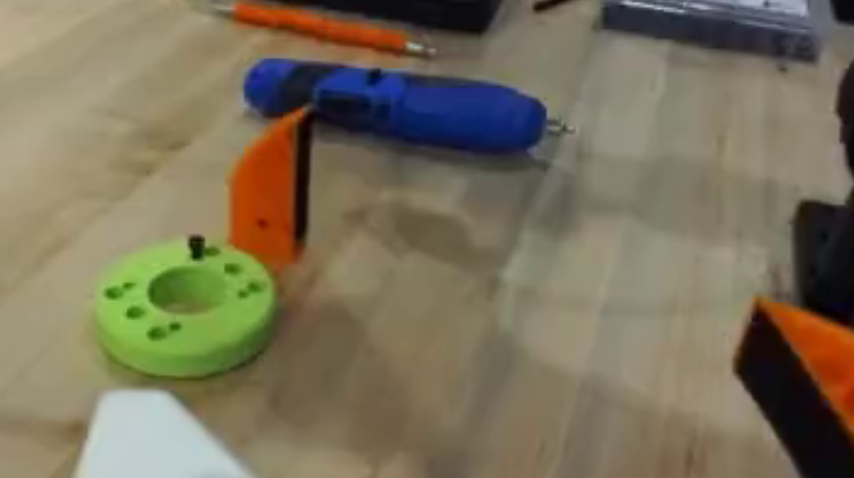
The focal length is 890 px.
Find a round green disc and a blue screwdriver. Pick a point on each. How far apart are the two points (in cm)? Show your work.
Round green disc: pixel (186, 308), depth ≈ 45.2 cm
Blue screwdriver: pixel (469, 115), depth ≈ 57.8 cm
Offset across the image ≈ 20.4 cm
Depth offset = 57.8 − 45.2 = 12.6 cm
Total distance = √(offset across the image² + depth offset²) = √(20.4² + 12.6²) = 24.0 cm
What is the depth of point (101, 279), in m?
0.472
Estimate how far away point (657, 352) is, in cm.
45.2
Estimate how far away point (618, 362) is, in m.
0.445
